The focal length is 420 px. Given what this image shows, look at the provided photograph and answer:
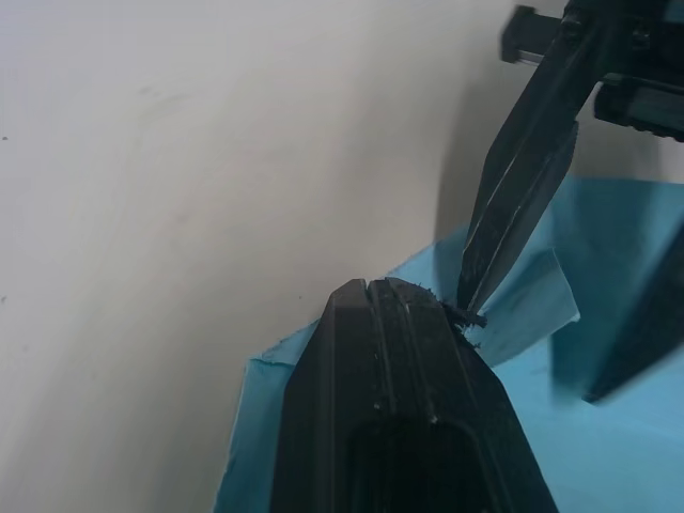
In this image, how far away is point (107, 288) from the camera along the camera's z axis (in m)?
0.12

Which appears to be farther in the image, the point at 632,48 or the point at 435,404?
the point at 632,48

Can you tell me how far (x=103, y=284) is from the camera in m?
0.12

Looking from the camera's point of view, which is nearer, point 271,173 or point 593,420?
point 593,420

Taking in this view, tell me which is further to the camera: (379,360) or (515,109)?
(515,109)

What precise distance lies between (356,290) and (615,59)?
8.5cm

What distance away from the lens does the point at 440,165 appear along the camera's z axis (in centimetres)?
13.8

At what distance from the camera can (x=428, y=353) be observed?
65 millimetres

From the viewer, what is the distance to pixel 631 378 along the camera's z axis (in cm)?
9.0

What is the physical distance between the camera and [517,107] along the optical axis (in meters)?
0.11

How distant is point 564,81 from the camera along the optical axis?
102 millimetres

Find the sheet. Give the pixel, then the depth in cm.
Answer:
(534, 294), 10.1 cm

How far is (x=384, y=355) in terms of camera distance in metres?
0.06

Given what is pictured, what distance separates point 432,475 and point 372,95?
13.2 centimetres

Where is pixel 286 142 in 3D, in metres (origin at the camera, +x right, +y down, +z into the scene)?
(-0.019, -0.039, 0.145)

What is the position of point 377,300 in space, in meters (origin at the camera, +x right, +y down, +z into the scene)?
(0.006, 0.008, 0.076)

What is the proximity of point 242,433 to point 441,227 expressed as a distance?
3.04 inches

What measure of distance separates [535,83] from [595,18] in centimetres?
2.0
